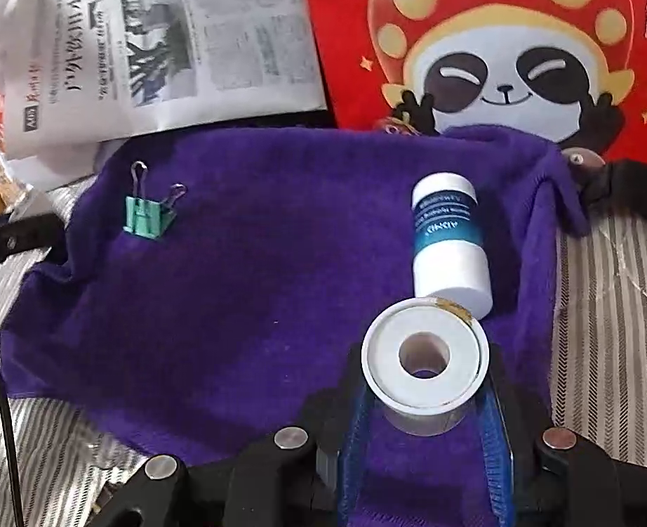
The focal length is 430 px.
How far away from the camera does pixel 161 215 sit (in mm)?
294

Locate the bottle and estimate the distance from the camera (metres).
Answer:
[452, 243], 0.192 metres

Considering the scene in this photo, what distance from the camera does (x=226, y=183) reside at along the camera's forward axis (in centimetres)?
30.9

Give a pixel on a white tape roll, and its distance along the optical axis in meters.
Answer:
(425, 362), 0.105 meters

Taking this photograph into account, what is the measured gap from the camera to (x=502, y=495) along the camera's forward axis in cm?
6.5

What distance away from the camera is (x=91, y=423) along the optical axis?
22.8 centimetres

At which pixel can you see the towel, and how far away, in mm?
[248, 303], 246 mm

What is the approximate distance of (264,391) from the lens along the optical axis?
0.693 ft

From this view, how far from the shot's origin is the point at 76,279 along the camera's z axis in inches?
11.06

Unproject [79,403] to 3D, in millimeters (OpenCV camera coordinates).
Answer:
(-162, 88, 238)

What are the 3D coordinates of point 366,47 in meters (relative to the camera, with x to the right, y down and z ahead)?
(0.020, -0.124, 0.227)

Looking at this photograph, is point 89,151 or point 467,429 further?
point 89,151

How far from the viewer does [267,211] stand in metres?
0.286

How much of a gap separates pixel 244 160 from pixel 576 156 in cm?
22.3

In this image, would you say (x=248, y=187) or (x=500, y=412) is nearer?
(x=500, y=412)

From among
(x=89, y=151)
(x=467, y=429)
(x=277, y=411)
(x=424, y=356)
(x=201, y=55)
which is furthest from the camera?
(x=89, y=151)

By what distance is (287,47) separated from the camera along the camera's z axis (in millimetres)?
249

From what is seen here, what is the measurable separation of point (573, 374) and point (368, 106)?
0.196 m

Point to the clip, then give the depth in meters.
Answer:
(147, 215), 0.298 meters

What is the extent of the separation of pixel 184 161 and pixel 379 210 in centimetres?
16.4

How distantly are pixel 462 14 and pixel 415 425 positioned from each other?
0.639 feet
